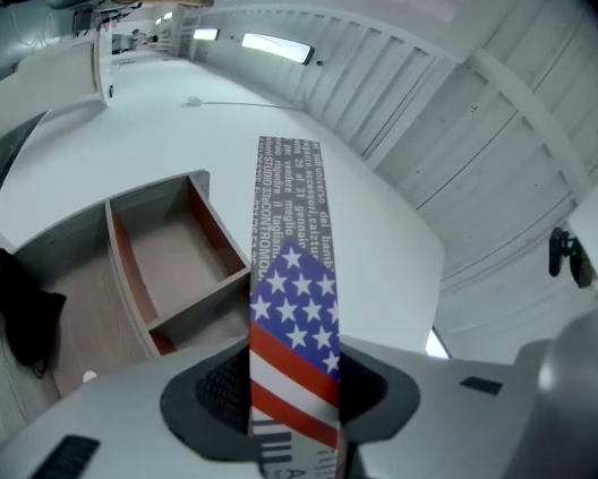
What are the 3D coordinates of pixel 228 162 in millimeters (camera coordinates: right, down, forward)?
(-321, -359, 714)

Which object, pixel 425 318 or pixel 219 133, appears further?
pixel 219 133

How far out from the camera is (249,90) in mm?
1624

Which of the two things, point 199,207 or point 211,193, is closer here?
point 199,207

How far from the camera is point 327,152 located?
4.089ft

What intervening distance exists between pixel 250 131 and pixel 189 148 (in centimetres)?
44.8

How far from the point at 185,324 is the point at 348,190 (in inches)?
40.07

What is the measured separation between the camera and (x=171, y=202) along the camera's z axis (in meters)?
0.410

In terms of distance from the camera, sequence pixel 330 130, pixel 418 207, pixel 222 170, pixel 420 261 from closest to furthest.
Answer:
pixel 222 170
pixel 420 261
pixel 418 207
pixel 330 130

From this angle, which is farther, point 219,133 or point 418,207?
point 418,207

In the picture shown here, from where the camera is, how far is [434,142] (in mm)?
1099

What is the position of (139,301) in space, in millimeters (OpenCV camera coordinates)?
(-289, 112, 227)

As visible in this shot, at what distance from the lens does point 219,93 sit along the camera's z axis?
1.246m

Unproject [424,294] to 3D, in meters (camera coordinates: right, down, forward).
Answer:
(0.670, 0.288, 0.778)

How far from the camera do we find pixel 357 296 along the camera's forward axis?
0.594 meters

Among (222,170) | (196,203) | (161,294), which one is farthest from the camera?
(222,170)

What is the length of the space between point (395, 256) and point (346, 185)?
52.0 cm

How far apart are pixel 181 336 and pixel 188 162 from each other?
0.672 metres

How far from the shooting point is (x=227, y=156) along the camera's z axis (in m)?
0.734

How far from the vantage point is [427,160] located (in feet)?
3.914

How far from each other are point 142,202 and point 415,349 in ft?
3.511

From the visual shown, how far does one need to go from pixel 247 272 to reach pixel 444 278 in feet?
6.235

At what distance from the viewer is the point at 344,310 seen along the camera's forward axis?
0.539m
